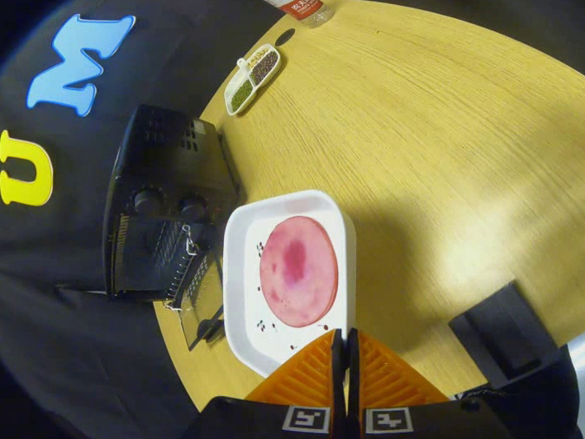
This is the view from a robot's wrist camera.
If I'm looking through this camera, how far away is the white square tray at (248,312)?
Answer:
9.1 inches
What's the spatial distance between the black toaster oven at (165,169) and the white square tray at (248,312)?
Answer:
9.0 inches
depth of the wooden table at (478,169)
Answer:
6.2 inches
